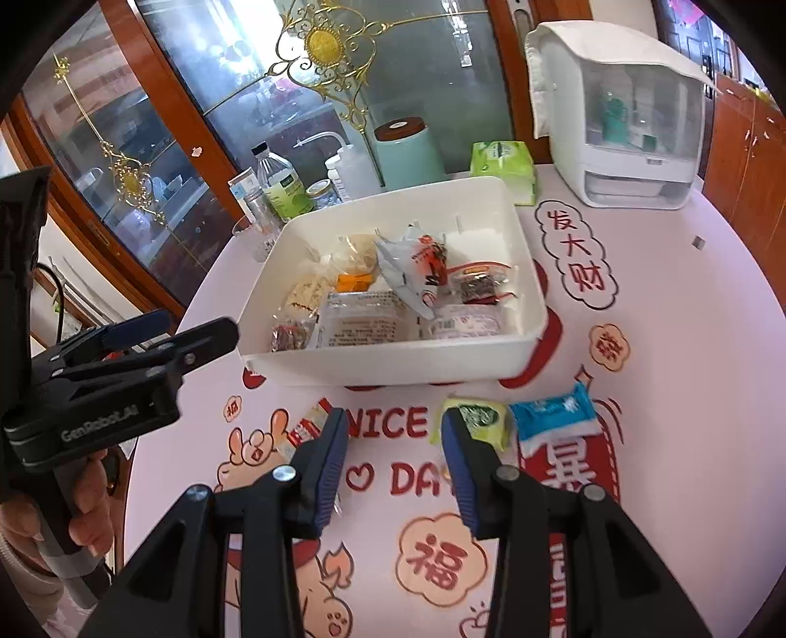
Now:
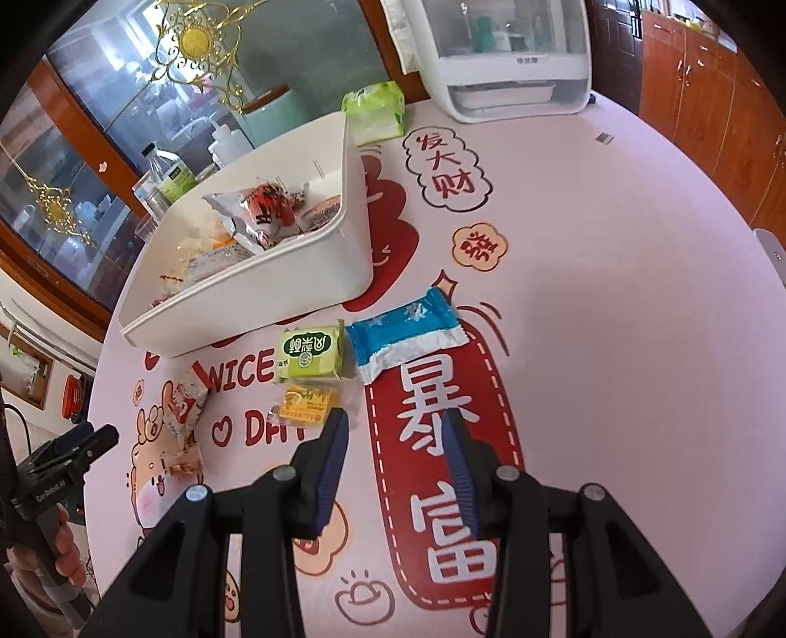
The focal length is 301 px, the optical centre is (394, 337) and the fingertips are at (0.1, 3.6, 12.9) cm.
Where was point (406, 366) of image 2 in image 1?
[551, 444]
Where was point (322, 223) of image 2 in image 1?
[481, 294]
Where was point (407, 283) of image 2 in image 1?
[555, 371]
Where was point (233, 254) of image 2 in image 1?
[389, 305]
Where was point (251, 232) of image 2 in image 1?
[418, 291]
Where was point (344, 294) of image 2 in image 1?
[506, 373]
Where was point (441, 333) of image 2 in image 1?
[585, 424]
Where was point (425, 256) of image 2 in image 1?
[569, 348]
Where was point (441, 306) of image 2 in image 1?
[585, 401]
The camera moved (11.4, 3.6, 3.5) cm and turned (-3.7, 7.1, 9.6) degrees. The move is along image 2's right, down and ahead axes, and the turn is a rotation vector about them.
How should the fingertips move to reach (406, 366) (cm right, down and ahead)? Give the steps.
Match in image 1: (551, 444)
Lens distortion: too large to triangulate
Estimated depth ≈ 21.4 cm
Right of the camera = (x − centre x) × depth ÷ focal length = (406 − 394) × 21.4 ÷ 301 = 0.9 cm
Down from the camera = (y − centre y) × depth ÷ focal length = (366 − 337) × 21.4 ÷ 301 = 2.1 cm
From the fingertips = (right, down, depth) − fingertips = (0.9, 2.1, 21.4) − (0.1, 3.6, 12.9) = (0.8, -1.5, 8.5) cm
Would closing now pinch that exact spot? no
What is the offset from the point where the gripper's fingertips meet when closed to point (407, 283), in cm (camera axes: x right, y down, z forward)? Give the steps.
Match in image 1: (555, 371)
Lens distortion: too large to triangulate
Estimated depth ≈ 24.6 cm
Right of the camera = (x − centre x) × depth ÷ focal length = (407 − 394) × 24.6 ÷ 301 = 1.1 cm
Down from the camera = (y − centre y) × depth ÷ focal length = (283 − 337) × 24.6 ÷ 301 = -4.4 cm
From the fingertips = (right, down, depth) − fingertips = (1.1, -4.4, 24.6) − (0.1, 3.6, 12.9) = (1.0, -8.0, 11.7) cm
Would closing now pinch that exact spot? no
